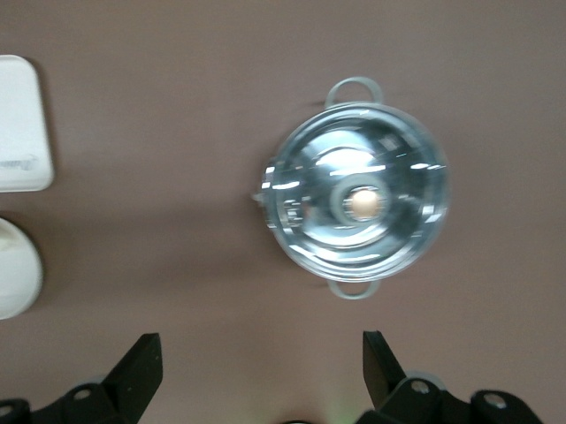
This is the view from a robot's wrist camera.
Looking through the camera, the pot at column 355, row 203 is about four hundred ten millimetres away.
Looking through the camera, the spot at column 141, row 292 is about six hundred twenty-nine millimetres away.
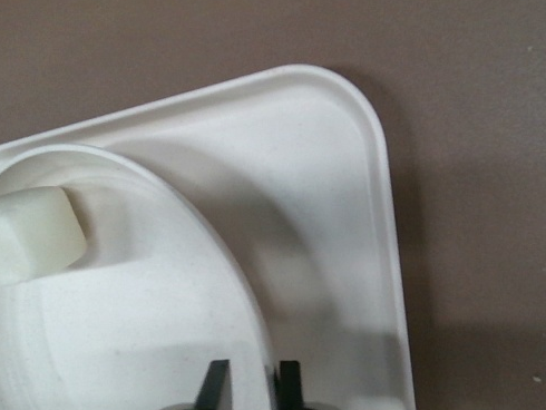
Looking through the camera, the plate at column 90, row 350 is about two hundred twenty-three millimetres away.
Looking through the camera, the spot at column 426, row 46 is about one hundred forty-five millimetres away.
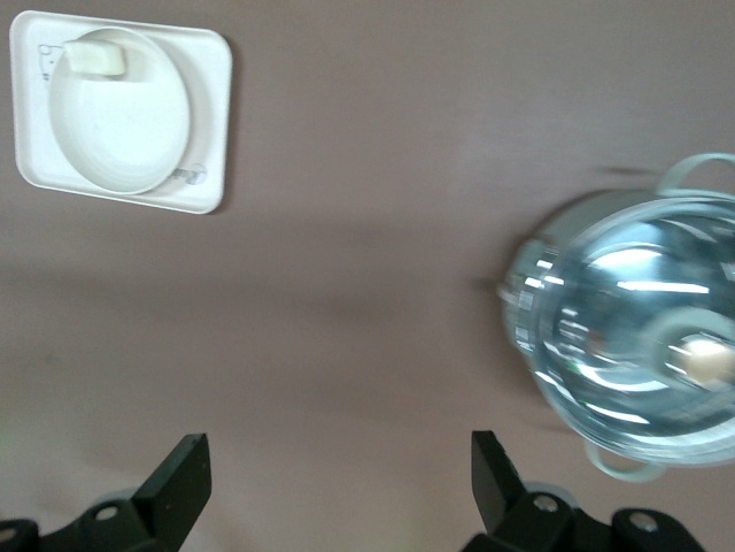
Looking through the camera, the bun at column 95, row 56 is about five hundred twenty-three millimetres away.
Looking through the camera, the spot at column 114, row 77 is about five hundred sixty-five millimetres away.
